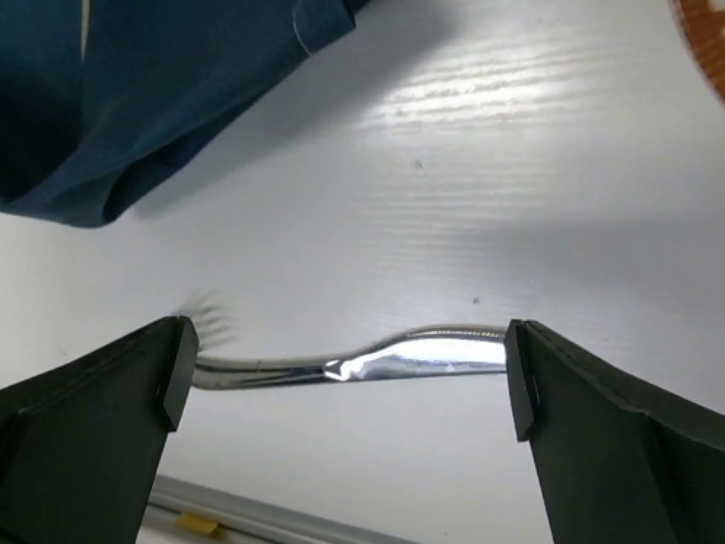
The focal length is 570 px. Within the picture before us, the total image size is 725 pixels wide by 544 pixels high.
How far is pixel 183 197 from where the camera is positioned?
0.307 meters

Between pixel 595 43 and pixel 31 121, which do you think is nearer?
pixel 595 43

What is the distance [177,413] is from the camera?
5.76 inches

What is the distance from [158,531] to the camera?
0.410 meters

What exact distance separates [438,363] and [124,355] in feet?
0.557

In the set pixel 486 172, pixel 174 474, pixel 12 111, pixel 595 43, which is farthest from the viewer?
pixel 174 474

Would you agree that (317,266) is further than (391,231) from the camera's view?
Yes

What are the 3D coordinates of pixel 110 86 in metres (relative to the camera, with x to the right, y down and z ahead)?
(-0.126, -0.093, 0.284)

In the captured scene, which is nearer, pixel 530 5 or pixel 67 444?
pixel 67 444

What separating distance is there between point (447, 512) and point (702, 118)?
210 mm

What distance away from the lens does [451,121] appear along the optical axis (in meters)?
0.227

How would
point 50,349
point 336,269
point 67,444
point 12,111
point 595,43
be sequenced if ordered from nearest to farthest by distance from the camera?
1. point 67,444
2. point 595,43
3. point 336,269
4. point 12,111
5. point 50,349

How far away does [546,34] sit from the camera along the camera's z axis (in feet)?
0.657

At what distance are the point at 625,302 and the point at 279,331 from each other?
0.556 ft

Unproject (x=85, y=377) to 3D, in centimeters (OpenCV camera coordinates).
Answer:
(-5.0, 1.9, 10.3)

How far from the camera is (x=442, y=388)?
0.266m

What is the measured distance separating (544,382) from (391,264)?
13.8 centimetres

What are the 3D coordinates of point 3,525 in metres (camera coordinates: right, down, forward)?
(-0.049, 0.035, 0.080)

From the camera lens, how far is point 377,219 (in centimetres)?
25.6

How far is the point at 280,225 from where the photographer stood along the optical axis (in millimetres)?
282

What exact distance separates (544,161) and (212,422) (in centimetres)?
25.0

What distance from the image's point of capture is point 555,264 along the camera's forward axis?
8.81 inches
